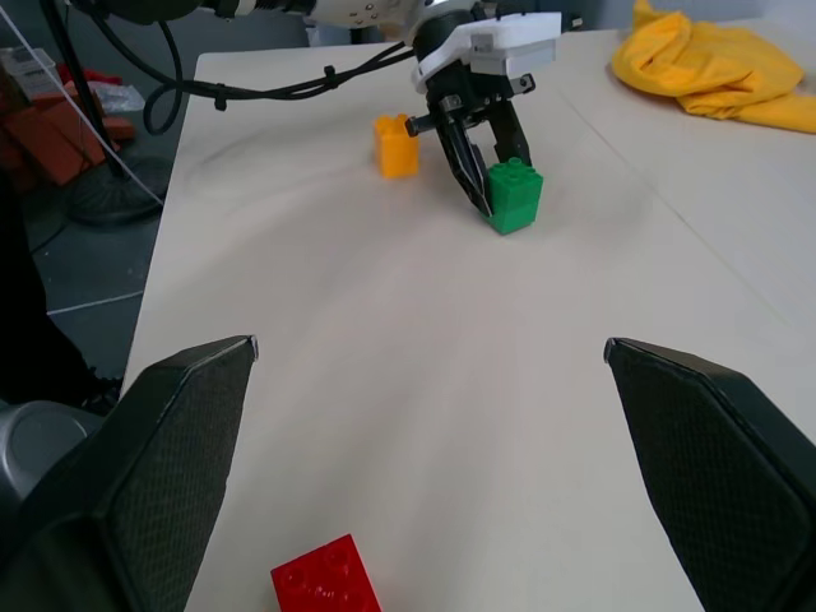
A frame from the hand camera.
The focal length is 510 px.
1. Ranking the objects by how close they appear to the image's bottom edge, closest first, does the orange-yellow cube at pixel 395,147 rank above the red cube at pixel 324,580?
No.
2. Turn the image upside down: which of the orange-yellow cube at pixel 395,147 or the red cube at pixel 324,580 would now appear higher?
The red cube.
3. Would the orange-yellow cube at pixel 395,147 lead if the red cube at pixel 324,580 and the orange-yellow cube at pixel 395,147 got reeled in toward the camera together?
No.
